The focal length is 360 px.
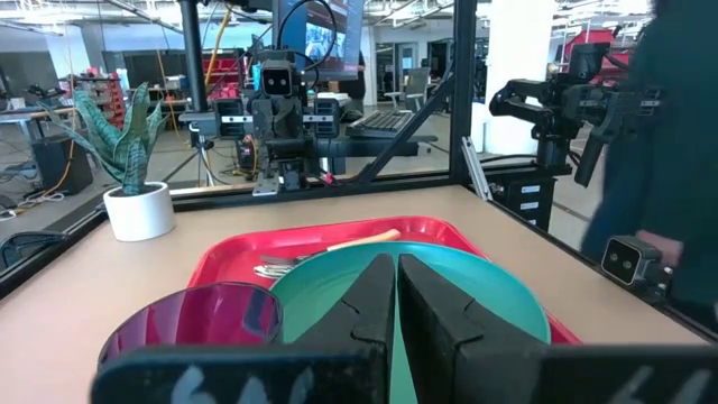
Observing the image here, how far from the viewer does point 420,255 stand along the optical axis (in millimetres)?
430

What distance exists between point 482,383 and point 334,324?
1.04 inches

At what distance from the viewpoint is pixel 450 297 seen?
0.07 meters

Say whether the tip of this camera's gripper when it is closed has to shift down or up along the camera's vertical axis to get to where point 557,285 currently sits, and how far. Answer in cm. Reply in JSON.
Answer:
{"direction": "down", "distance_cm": 7.7}

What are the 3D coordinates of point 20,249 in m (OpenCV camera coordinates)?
(-0.520, 0.067, 0.547)

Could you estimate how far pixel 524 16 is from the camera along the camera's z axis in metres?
3.52

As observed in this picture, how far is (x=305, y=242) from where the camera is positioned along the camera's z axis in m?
0.56

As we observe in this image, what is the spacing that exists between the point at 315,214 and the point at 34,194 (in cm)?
473.1

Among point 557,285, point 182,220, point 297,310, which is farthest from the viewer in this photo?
point 182,220

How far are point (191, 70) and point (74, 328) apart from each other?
0.98m

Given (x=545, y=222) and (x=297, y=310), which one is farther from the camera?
(x=545, y=222)

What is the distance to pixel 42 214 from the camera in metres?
3.43

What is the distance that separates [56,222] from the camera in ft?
10.62

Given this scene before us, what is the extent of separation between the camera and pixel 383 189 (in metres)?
0.79

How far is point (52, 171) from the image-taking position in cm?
400.9

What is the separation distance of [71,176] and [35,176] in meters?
0.34

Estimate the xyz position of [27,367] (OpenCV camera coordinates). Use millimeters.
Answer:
(-318, 154, 342)

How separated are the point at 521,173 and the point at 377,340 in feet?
2.80

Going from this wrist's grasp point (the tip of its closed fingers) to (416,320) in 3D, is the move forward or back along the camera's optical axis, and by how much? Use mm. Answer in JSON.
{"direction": "back", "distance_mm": 30}

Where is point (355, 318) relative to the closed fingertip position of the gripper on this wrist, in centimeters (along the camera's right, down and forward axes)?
(-1.1, 0.1, -4.4)

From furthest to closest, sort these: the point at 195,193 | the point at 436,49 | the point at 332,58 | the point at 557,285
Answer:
the point at 436,49, the point at 332,58, the point at 195,193, the point at 557,285

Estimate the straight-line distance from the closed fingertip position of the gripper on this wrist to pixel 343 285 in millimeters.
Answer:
300

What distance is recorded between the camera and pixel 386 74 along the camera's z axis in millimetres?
4496

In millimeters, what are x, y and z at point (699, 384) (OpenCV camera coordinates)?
(33, 18, 36)

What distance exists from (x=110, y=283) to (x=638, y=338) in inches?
24.27

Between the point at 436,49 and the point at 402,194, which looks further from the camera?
the point at 436,49

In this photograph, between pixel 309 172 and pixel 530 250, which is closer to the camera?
pixel 530 250
